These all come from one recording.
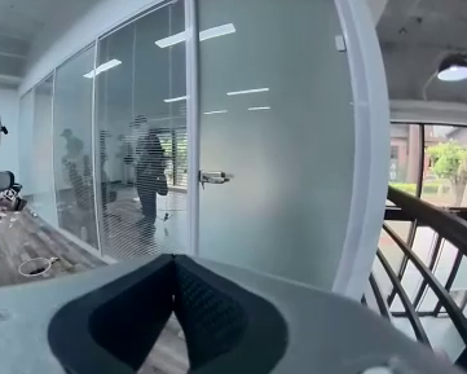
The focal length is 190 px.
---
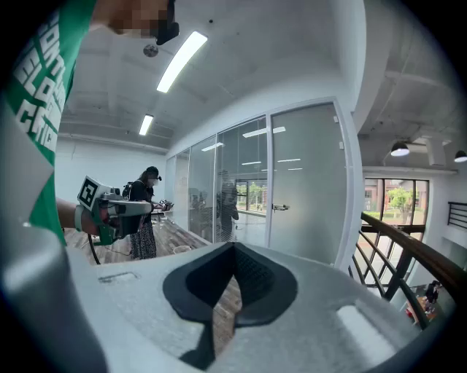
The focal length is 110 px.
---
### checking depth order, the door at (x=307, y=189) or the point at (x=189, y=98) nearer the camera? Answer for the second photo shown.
the door at (x=307, y=189)

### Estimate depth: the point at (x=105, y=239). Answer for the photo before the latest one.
158.2cm

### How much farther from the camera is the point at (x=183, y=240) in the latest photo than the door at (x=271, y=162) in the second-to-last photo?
106.4cm

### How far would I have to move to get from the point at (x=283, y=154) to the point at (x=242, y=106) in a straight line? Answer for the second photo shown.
111.3cm

